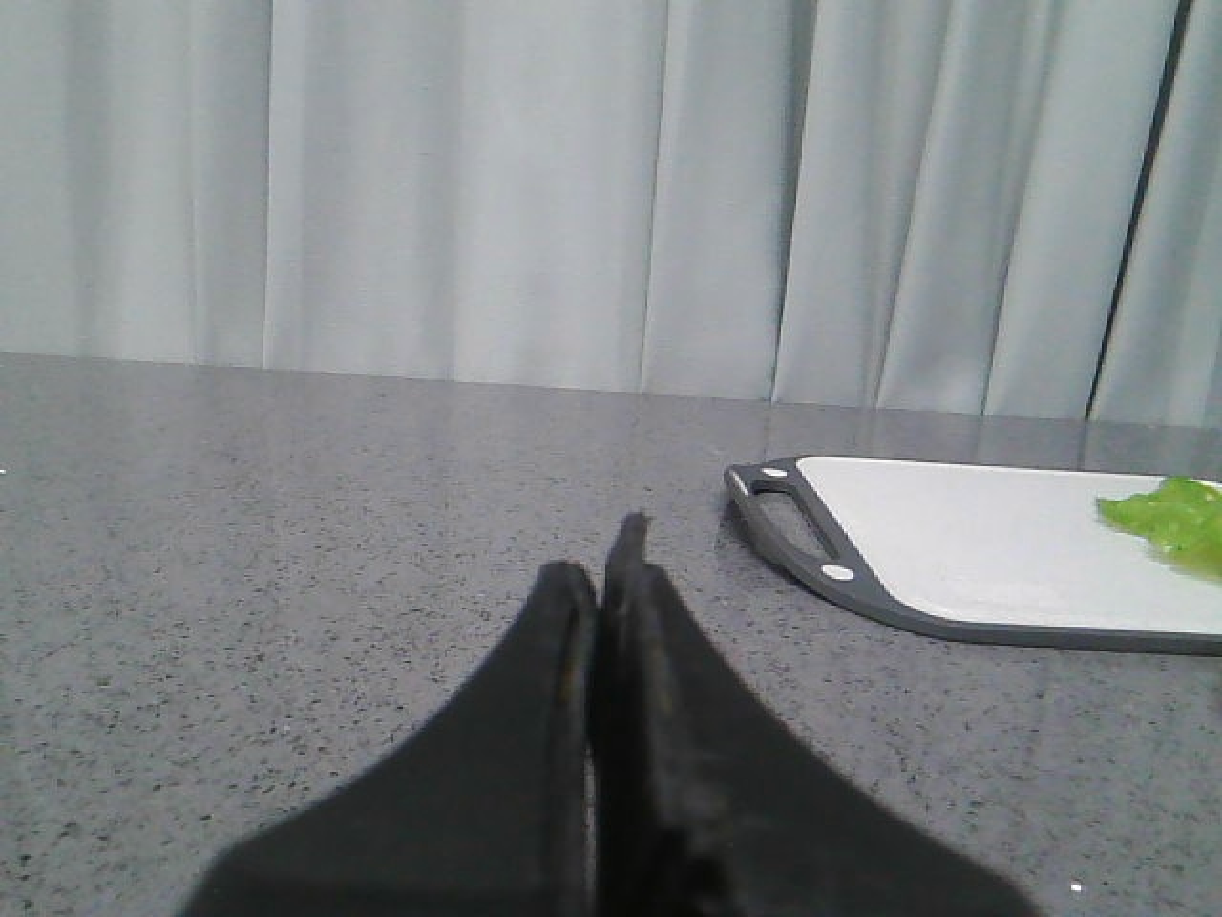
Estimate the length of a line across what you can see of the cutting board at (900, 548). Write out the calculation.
Physical size ≈ 21.7 cm
Edge pixels: (752, 539), (1174, 566)
Size in the image = √((1174 − 752)² + (566 − 539)²) = 423 px
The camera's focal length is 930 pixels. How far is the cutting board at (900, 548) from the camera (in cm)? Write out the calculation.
Depth = focal length × physical size ÷ size in the image = 930 × 21.7 ÷ 423 = 47.7 cm
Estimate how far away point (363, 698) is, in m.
0.323
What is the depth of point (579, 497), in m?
0.537
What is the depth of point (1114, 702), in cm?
35.7
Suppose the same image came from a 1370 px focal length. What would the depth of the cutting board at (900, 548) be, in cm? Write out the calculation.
Depth = focal length × physical size ÷ size in the image = 1370 × 21.7 ÷ 423 = 70.3 cm
